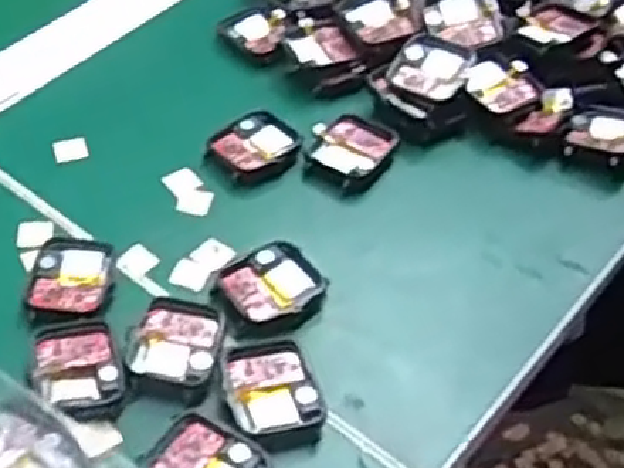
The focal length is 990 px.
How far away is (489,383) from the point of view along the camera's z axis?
429 millimetres

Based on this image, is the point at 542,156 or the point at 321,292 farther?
the point at 542,156

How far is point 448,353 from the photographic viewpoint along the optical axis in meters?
0.44

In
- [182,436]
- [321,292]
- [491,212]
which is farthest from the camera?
[491,212]

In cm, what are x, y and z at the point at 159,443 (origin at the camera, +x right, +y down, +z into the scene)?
(-6.0, 8.1, 39.1)

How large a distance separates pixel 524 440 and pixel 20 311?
96.6 centimetres

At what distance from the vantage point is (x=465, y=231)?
1.612ft

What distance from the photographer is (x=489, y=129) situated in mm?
530

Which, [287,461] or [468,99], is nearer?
[287,461]

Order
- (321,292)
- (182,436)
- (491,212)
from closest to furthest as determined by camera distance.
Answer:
(182,436) → (321,292) → (491,212)

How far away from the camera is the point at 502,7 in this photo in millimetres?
563

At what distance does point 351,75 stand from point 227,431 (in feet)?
0.75

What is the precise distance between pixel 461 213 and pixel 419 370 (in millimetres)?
98

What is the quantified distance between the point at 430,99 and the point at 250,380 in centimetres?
19.1

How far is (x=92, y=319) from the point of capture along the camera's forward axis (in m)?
0.43

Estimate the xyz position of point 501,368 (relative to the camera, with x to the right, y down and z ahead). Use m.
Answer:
(0.076, 0.054, 0.435)

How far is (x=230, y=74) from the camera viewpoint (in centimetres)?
55.6

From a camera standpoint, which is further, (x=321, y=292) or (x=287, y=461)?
(x=321, y=292)

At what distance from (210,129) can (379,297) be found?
13.0cm

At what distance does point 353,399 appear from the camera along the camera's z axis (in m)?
0.42

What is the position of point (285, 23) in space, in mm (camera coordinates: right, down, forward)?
(-15, -124, 578)

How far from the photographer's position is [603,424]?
130.9 centimetres

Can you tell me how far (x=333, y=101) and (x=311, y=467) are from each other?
0.21 metres
